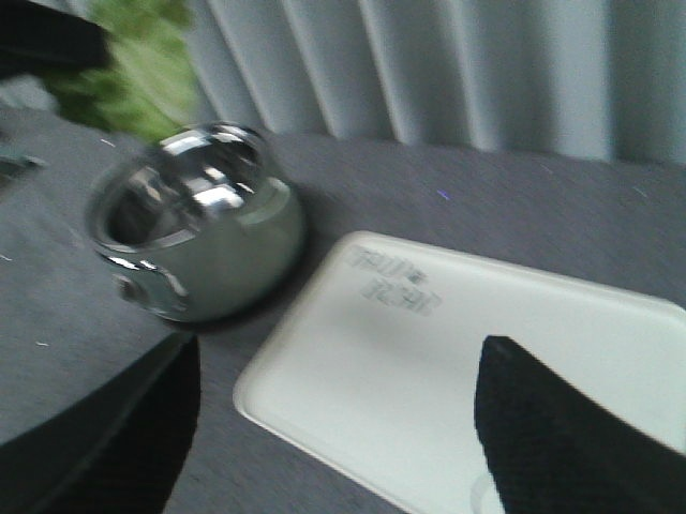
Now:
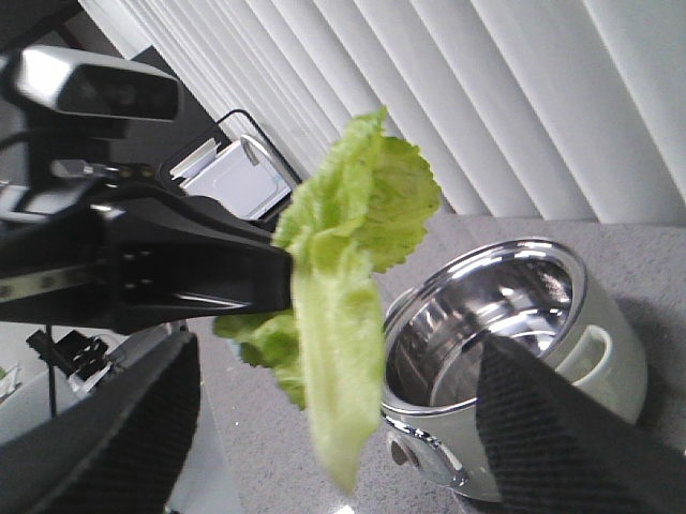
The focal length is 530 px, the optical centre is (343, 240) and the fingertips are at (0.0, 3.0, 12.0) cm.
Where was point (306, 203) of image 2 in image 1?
[114, 5]
